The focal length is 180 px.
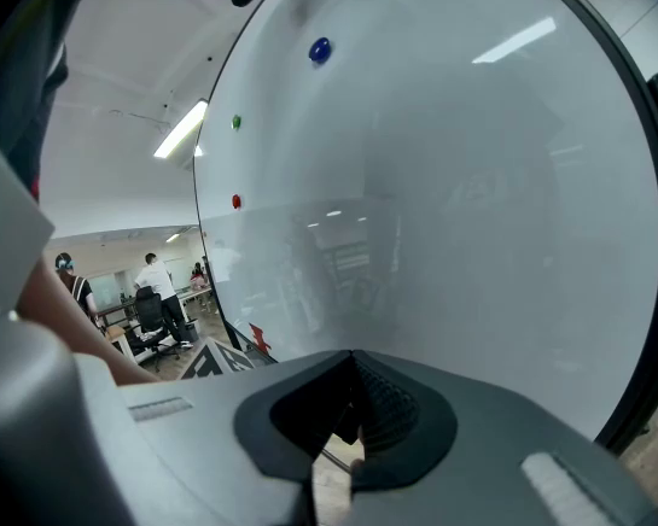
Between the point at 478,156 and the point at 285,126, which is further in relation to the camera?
the point at 285,126

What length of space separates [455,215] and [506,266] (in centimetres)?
4.7

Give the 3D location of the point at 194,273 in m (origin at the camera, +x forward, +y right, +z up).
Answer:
(4.065, -3.322, -0.254)

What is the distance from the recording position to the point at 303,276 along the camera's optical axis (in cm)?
25.0

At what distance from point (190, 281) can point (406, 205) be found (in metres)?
5.488

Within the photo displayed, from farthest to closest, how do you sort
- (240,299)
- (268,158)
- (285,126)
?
(240,299) → (268,158) → (285,126)

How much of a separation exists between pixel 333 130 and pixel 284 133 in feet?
0.303

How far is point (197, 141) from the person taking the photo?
2.130 feet

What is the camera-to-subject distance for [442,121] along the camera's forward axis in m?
0.089

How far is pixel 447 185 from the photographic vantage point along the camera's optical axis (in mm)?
100

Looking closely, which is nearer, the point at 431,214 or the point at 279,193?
the point at 431,214

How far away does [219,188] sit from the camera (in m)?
0.473

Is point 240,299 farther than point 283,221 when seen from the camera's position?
Yes

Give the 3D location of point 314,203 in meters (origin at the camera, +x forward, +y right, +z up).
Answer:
(0.198, -0.017, 0.066)

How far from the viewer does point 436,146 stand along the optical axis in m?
0.097

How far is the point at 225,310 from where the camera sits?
33.26 inches

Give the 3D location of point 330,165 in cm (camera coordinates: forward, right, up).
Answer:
(16.8, 0.0, 9.6)

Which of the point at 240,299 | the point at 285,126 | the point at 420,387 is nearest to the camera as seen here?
the point at 420,387

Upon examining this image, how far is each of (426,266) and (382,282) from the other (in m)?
0.045

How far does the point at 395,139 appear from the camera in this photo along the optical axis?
0.116m

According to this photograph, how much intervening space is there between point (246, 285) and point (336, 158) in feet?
1.297

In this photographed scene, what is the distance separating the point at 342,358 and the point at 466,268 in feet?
0.326

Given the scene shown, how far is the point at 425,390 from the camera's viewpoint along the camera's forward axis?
57mm
